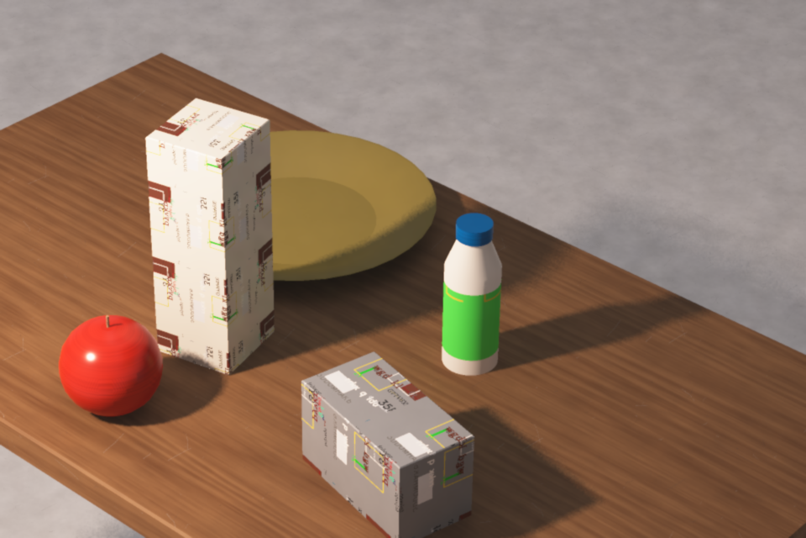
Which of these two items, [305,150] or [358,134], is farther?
[358,134]

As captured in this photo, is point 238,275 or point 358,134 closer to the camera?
point 238,275

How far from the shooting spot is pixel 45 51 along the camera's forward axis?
13.419 ft

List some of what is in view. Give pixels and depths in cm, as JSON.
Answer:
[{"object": "bottle", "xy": [472, 298], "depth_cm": 184.0}]

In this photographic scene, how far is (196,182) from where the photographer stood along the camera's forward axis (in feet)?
5.863

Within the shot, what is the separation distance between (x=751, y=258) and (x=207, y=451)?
1.906 meters

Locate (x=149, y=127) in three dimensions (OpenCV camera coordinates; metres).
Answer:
(-0.247, -0.138, 2.213)

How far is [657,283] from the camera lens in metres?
3.497

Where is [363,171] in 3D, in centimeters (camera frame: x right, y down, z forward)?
(-3.7, -9.2, 212.9)

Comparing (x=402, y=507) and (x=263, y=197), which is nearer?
(x=402, y=507)

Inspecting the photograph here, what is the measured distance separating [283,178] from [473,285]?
0.355 metres

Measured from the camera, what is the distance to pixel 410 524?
5.559ft

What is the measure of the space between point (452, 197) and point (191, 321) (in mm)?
348

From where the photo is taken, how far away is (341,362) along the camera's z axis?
6.218 ft

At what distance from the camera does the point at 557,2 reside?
168.37 inches

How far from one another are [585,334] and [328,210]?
291 mm

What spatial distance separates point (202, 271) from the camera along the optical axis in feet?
6.011

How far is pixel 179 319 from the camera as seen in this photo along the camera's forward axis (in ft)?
6.147
